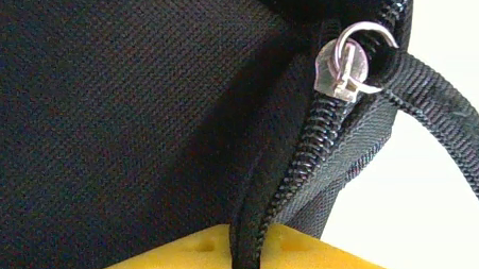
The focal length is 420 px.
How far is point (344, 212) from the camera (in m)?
0.14
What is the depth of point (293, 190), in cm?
7.7
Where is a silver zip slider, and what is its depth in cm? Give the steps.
Pixel: (346, 68)
Edge pixels: (339, 99), (369, 21)
Size in pixels = sqrt((369 - 339)^2 + (99 - 21)^2) = 84 px
Real size ≈ 1.6 cm
Distance from the camera = focal length * real size / size in pixels = 420 * 1.6 / 84 = 8.0 cm
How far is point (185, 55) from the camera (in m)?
0.10
